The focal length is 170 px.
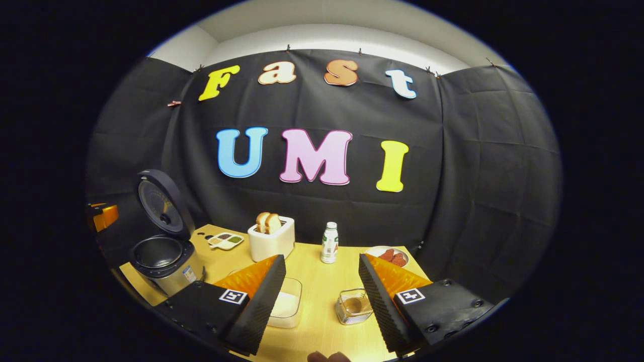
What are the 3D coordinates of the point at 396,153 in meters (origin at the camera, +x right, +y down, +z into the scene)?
(0.434, -0.217, 0.871)

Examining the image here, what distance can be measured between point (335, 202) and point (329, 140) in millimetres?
396

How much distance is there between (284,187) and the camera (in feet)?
2.901

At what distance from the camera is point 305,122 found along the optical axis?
84.5 cm

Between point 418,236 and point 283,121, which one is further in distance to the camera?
point 418,236

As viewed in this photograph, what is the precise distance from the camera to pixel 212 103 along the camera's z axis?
762mm

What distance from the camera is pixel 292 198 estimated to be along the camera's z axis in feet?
2.929

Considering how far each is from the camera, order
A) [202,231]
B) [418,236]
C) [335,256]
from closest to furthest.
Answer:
1. [335,256]
2. [202,231]
3. [418,236]

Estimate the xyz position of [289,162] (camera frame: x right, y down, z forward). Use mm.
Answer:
(-187, -148, 869)

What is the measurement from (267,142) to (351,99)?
57.5cm

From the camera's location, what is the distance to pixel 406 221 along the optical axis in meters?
0.920

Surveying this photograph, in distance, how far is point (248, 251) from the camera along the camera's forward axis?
634 mm

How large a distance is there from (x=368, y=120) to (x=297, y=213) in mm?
741

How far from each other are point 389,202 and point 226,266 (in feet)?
3.015

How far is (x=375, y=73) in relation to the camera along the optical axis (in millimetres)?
818

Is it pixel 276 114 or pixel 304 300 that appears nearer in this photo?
pixel 304 300

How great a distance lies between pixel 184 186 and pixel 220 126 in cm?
48.4

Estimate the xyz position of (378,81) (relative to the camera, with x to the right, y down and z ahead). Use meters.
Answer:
(0.376, -0.801, 0.824)

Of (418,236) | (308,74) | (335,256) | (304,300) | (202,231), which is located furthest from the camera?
(418,236)

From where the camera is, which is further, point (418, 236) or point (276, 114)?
point (418, 236)

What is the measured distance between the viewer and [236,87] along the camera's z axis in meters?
0.767

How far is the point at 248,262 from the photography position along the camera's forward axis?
0.549 m

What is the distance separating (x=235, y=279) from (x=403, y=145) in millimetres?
1020
